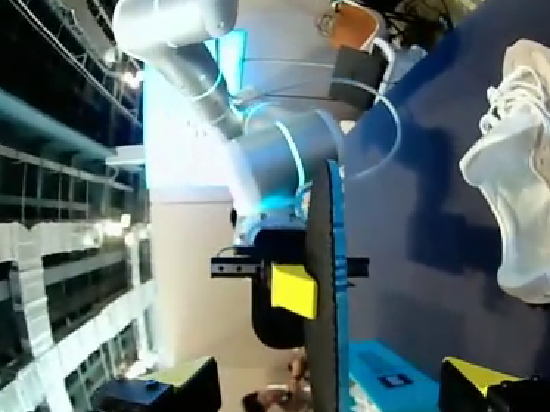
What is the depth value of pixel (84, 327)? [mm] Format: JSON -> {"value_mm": 4528}
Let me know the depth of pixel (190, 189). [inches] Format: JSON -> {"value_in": 93.4}
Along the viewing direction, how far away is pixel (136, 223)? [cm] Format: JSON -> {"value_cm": 648.8}
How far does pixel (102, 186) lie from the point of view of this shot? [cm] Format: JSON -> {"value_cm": 591.4}
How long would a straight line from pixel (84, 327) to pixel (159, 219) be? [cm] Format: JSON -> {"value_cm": 383.6}
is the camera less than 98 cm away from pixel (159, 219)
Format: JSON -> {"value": false}
